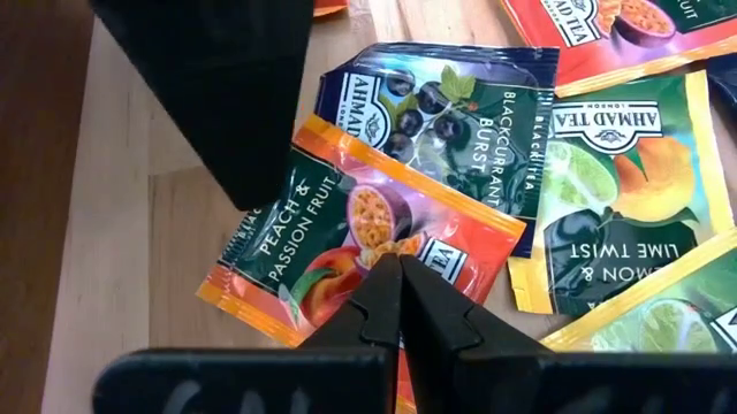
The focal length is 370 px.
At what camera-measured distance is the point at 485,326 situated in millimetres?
65

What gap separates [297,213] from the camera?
116mm

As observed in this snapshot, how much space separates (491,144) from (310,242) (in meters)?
0.064

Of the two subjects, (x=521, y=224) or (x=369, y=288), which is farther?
(x=521, y=224)

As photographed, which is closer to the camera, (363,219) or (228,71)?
(228,71)

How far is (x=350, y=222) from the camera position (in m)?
0.114

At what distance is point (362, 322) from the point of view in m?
0.065

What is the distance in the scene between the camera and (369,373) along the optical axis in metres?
0.034

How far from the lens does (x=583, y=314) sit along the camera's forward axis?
10.8 cm

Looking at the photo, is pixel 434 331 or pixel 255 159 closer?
pixel 434 331

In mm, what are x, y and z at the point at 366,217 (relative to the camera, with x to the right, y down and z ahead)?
(-1, 2, 114)

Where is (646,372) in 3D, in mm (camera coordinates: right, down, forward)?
(26, 15, 35)

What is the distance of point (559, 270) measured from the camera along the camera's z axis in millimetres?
111

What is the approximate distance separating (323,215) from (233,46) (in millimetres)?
60

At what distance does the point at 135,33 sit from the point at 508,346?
0.076 metres

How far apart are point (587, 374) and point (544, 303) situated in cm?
8.2

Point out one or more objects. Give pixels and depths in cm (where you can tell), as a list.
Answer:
- orange-red peach-and-passion-fruit tea packet [358,246]: 11.2 cm
- dark blue blackcurrant packet [455,115]
- yellow-edged lemon-and-lime packet [616,207]

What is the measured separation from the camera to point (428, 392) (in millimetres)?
74
